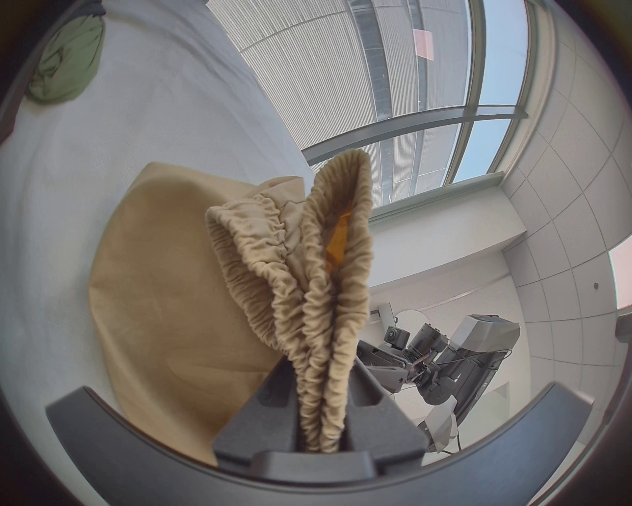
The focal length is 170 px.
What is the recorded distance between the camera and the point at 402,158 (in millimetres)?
1424

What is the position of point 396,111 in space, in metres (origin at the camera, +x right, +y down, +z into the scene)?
(0.652, -1.146, 1.053)

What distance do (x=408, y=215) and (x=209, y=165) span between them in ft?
7.14

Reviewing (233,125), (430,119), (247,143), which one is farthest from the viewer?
(430,119)

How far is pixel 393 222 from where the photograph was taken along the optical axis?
1982 mm

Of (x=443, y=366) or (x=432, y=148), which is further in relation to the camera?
(x=432, y=148)

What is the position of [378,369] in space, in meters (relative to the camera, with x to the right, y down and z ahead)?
(0.072, 0.135, 0.167)

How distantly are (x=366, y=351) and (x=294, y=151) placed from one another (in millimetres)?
1011

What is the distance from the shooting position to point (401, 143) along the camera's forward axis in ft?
4.15

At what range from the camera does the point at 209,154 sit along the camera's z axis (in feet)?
0.73

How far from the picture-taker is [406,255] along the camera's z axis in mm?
1851

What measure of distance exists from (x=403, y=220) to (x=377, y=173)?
28.49 inches

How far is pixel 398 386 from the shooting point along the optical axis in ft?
0.56

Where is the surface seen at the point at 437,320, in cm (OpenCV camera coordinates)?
(176.7, 98.2, 205.2)

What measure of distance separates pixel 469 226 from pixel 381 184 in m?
1.23

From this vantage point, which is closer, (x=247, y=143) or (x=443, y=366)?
(x=443, y=366)

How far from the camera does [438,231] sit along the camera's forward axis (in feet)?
5.78

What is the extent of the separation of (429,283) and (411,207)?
3.767ft

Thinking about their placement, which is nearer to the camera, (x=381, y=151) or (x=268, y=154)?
(x=268, y=154)

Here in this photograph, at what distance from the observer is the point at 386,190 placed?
71.93 inches

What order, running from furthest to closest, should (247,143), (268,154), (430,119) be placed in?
(430,119) → (268,154) → (247,143)

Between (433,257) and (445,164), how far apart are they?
3.670 feet

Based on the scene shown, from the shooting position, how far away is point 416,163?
4.943ft
